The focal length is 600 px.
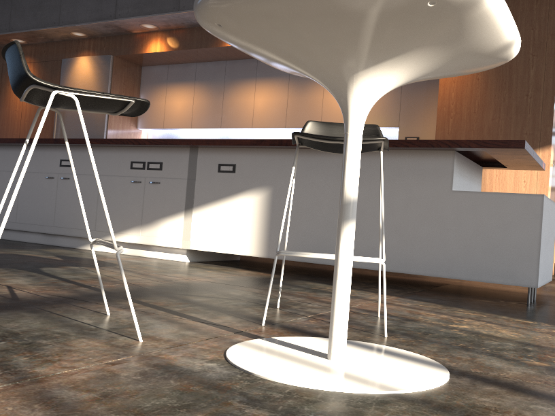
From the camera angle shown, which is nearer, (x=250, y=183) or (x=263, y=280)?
(x=263, y=280)

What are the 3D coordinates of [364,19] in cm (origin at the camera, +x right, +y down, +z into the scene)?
(20, -44, 140)

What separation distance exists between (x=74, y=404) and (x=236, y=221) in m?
3.38

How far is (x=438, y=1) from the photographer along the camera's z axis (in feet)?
4.32

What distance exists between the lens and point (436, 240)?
3.79 m

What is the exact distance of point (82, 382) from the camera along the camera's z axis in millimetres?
1323

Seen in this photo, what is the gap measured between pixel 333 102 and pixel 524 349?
17.6ft

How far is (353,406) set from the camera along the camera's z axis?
1.29m

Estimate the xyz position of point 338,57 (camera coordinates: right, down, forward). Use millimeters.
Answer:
(159, -393, 1566)

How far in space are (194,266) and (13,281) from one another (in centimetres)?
172

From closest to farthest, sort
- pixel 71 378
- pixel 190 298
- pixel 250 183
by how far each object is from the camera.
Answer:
pixel 71 378 → pixel 190 298 → pixel 250 183

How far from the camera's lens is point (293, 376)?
1.48 meters

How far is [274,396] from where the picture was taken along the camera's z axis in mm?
1316

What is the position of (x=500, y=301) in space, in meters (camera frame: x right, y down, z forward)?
(1.36, 0.57, 3.62)

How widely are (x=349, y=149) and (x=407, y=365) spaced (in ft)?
2.06

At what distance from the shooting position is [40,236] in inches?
223

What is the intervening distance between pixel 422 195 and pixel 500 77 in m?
2.47

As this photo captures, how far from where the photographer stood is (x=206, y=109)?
26.4ft

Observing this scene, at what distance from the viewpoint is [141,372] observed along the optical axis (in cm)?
143

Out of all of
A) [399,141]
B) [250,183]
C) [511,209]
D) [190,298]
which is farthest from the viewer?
[250,183]

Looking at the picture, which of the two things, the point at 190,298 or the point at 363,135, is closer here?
the point at 363,135

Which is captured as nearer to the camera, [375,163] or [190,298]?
[190,298]

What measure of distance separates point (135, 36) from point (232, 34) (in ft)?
22.5
